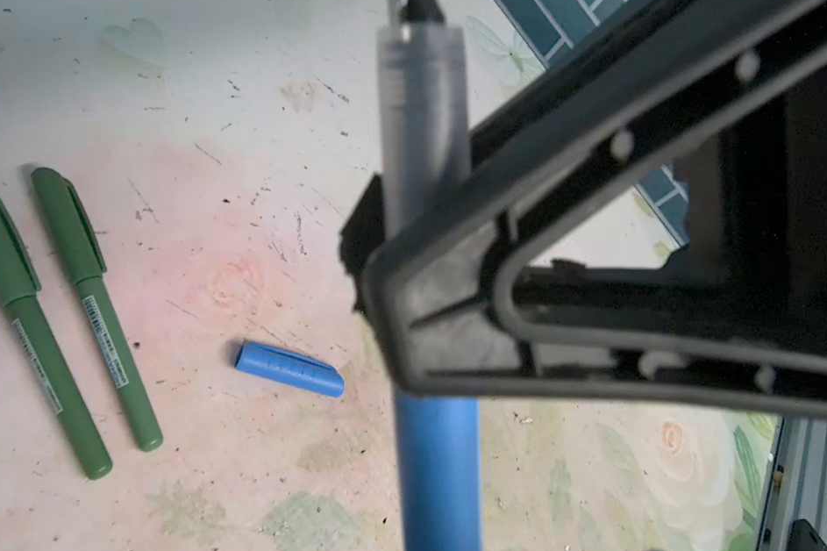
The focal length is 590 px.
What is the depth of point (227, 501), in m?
0.282
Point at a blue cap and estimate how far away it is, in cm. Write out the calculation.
Position in the image: (265, 361)
Edges: (239, 354), (343, 383)
Size in the image = √((343 − 239)² + (383 − 354)²) = 108 px
True size ≈ 5.7 cm
Depth = focal length × true size ÷ size in the image = 590 × 5.7 ÷ 108 = 31.1 cm
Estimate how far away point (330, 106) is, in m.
0.433
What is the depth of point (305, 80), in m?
0.430
